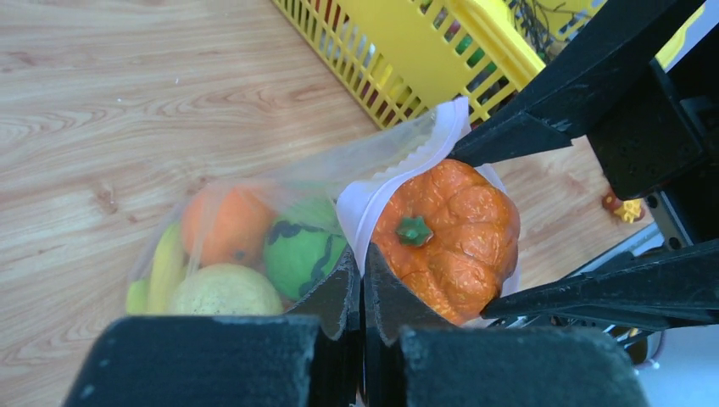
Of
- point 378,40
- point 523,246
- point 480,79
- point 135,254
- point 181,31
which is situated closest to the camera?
point 480,79

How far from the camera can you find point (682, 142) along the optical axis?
0.134 meters

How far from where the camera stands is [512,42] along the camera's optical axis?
0.866 feet

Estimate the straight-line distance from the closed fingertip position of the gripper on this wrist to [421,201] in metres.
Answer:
0.031

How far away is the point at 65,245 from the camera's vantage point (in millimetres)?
336

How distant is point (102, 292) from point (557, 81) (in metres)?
0.392

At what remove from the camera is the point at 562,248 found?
1.758 feet

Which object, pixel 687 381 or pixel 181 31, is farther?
pixel 687 381

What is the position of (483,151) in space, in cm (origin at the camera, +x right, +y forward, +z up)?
(5.3, 16.6, 2.5)

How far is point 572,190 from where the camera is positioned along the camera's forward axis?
584 millimetres

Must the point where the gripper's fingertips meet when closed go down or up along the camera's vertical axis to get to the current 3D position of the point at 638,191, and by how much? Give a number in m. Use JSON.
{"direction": "up", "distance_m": 0.024}

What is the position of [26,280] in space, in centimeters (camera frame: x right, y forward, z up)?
(-29.8, 31.8, -6.4)

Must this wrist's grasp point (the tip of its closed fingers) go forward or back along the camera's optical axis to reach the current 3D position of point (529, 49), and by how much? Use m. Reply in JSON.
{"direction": "forward", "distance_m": 0.115}

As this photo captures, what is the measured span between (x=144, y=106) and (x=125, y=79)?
0.040m

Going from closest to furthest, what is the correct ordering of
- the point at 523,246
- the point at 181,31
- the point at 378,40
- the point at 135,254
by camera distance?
the point at 135,254
the point at 378,40
the point at 181,31
the point at 523,246

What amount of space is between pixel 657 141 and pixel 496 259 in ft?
0.263

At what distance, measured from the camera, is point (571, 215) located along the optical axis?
1.852 feet

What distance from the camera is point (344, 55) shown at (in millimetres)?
451

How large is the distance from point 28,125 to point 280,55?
28.2cm

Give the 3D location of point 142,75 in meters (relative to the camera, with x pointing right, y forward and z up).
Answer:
(-0.256, 0.415, 0.150)

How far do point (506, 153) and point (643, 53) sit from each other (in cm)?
6.3

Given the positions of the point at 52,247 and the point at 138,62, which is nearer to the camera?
the point at 52,247

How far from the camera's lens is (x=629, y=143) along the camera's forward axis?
157mm

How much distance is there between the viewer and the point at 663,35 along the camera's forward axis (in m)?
0.122

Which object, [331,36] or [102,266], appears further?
[331,36]

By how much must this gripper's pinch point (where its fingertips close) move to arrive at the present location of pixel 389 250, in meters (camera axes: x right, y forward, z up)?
(0.011, -0.001, 0.000)

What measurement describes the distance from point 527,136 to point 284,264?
16.6 cm
